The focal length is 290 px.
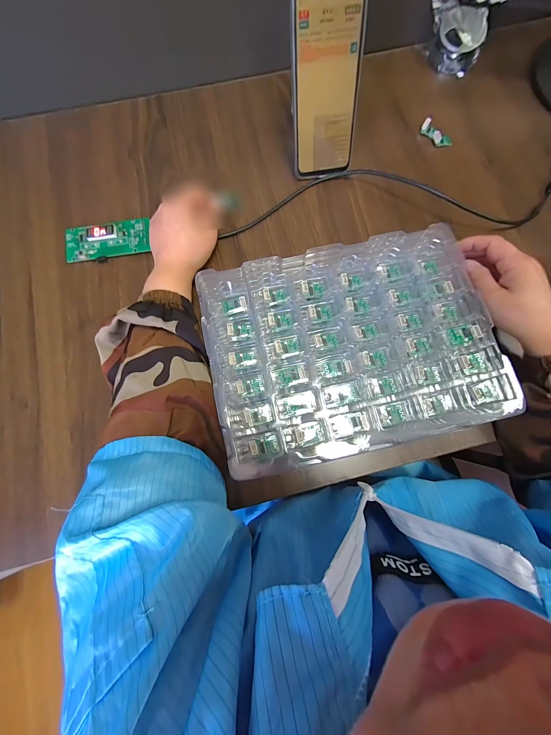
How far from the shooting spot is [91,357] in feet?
1.09

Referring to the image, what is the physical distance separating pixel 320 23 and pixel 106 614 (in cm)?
52.0

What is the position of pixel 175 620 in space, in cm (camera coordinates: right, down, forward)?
(-5.3, 13.4, 15.1)

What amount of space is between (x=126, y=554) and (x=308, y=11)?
49.5 cm

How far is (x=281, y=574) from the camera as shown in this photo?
0.19 m

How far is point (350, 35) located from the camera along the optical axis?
0.965ft

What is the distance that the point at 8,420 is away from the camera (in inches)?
12.22

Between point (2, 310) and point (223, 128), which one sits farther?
point (223, 128)

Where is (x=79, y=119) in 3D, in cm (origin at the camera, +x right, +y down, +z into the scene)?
(-28.2, -35.7, 41.1)

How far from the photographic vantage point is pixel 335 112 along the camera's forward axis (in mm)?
341

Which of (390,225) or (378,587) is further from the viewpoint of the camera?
(390,225)

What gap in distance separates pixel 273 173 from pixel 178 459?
38.9 cm

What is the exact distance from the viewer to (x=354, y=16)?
0.29 meters

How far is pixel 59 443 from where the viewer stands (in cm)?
31.0

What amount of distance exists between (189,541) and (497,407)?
28.5 centimetres

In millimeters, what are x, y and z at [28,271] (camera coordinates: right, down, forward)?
(-309, -120, 357)

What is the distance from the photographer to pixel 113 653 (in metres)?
0.15

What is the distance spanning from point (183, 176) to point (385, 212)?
28.0 cm

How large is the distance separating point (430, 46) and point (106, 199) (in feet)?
1.75

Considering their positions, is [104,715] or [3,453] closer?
[104,715]

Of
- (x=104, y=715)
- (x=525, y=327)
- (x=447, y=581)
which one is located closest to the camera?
(x=104, y=715)

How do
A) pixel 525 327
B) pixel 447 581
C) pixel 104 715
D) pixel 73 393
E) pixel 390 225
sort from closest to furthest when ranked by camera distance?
1. pixel 104 715
2. pixel 447 581
3. pixel 525 327
4. pixel 73 393
5. pixel 390 225

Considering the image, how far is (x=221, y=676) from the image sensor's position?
129 mm
